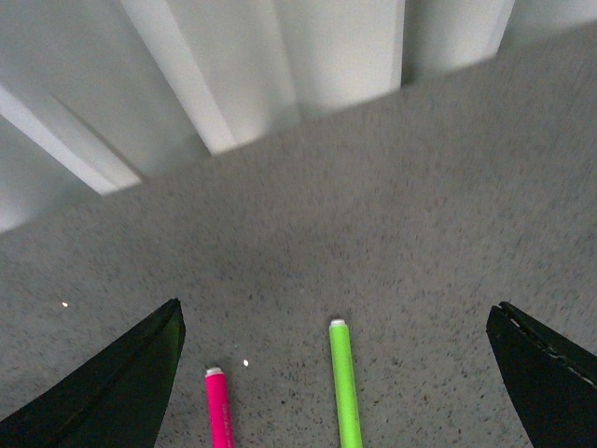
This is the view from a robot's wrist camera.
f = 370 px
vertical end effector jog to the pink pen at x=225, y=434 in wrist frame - down by 21.0 cm
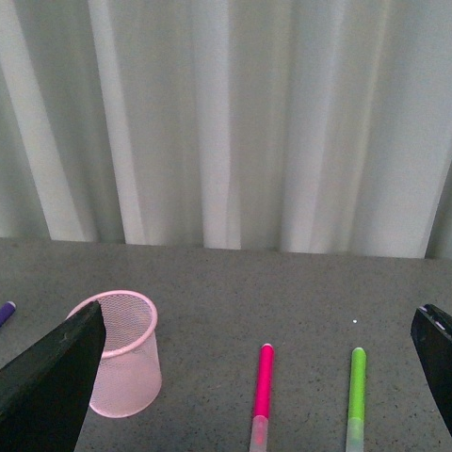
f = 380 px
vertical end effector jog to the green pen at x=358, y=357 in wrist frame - down by 27.1 cm
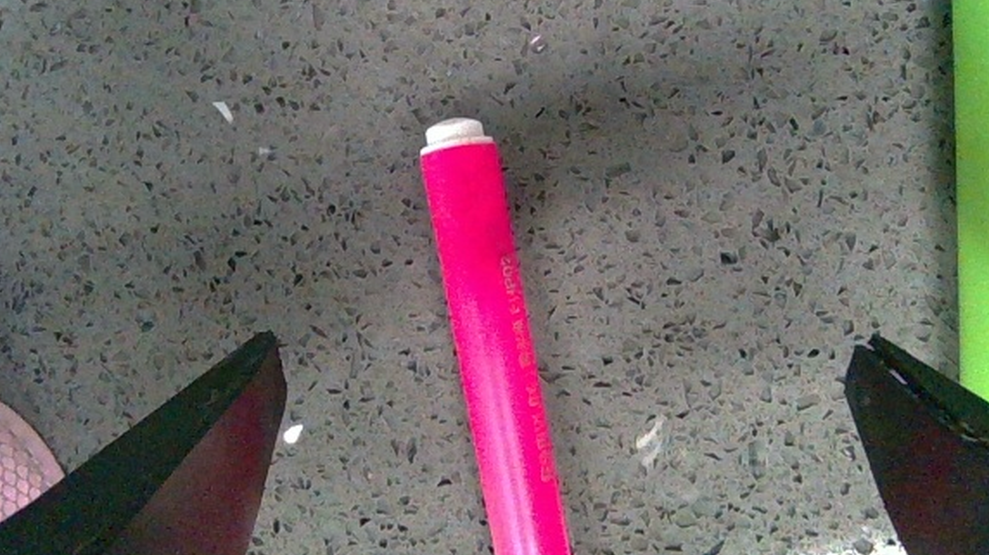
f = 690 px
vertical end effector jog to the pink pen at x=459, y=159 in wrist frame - up by 1.0 cm
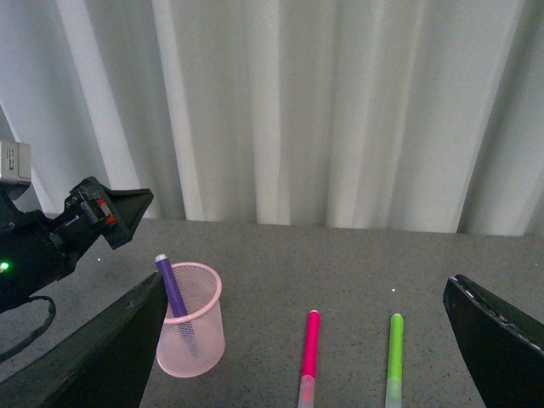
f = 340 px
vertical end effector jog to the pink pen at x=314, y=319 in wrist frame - down by 27.4 cm
